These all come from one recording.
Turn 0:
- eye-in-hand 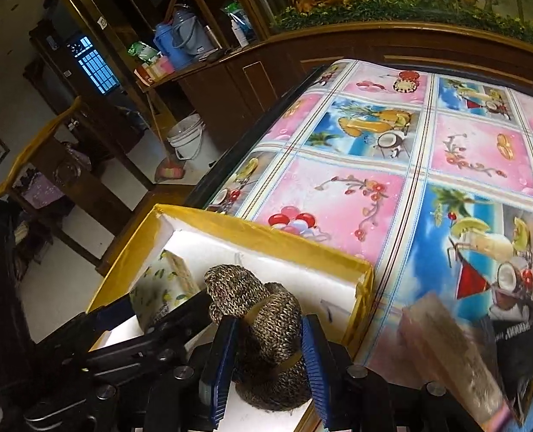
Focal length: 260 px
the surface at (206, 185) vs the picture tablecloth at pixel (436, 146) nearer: the picture tablecloth at pixel (436, 146)
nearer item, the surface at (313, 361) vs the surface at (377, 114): the surface at (313, 361)
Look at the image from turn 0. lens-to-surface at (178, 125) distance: 69.7 inches
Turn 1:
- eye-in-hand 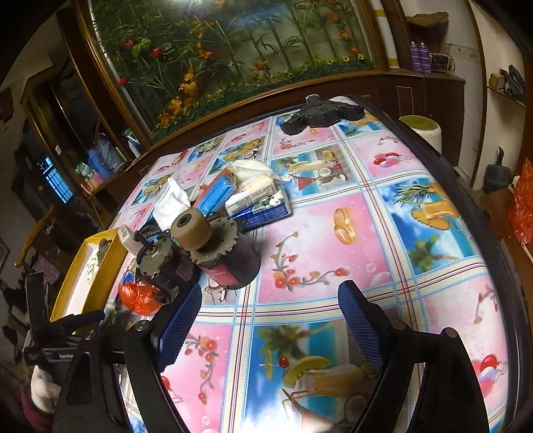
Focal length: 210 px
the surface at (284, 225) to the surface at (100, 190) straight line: 88.3 inches
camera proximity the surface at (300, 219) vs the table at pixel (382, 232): the table at pixel (382, 232)
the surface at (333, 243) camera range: 8.1 inches
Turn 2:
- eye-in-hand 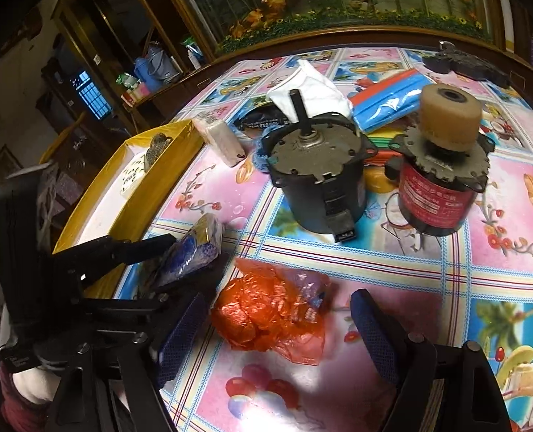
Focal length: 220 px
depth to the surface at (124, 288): 7.0 inches
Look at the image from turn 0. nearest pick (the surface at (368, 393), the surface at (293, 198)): the surface at (368, 393)
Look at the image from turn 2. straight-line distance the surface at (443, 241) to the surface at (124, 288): 10.5 inches
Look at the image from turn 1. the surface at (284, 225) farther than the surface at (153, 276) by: 2.3 inches
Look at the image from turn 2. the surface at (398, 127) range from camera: 6.5 inches
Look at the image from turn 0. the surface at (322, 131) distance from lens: 11.6 inches
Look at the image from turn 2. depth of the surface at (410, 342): 2.2 inches
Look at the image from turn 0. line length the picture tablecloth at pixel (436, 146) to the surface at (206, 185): 10.3 inches
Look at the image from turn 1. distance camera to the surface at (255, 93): 43.0 inches
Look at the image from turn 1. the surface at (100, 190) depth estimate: 61.7 inches
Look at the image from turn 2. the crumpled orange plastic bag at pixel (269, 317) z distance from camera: 3.9 inches
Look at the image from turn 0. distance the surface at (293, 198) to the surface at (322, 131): 4.1 inches
